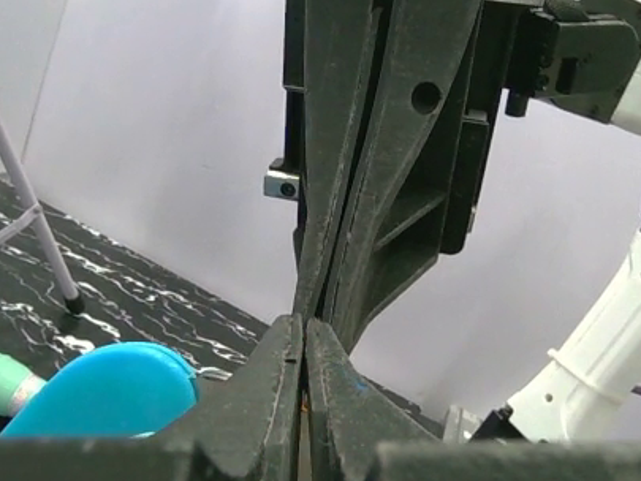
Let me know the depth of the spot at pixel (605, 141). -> Roughly 727 millimetres.
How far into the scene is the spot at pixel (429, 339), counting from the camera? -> Roughly 822 millimetres.
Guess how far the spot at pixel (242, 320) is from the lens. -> Roughly 821 millimetres.
